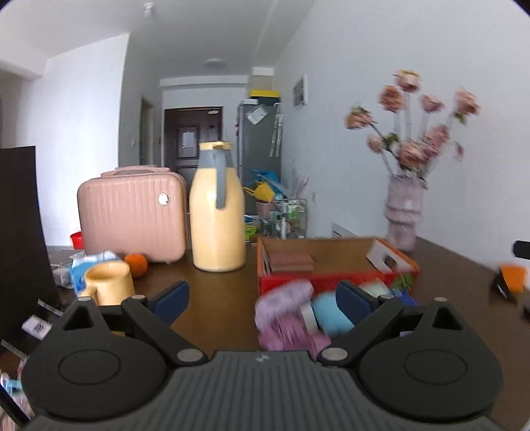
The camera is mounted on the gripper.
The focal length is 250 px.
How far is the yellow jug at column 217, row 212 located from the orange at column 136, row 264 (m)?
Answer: 0.231 metres.
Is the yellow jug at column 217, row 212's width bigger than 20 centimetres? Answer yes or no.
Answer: No.
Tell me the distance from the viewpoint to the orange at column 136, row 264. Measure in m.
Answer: 0.522 metres.
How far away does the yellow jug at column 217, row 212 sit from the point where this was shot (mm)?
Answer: 557 millimetres.
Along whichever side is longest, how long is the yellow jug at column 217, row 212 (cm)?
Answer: 31.0 centimetres.
